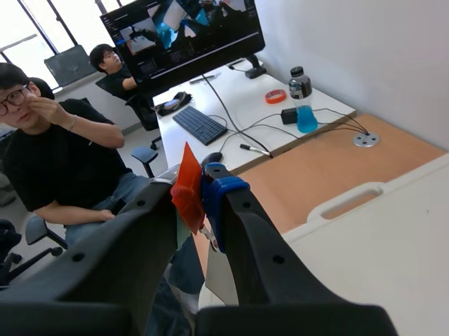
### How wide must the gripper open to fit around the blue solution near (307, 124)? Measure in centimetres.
6.1 cm

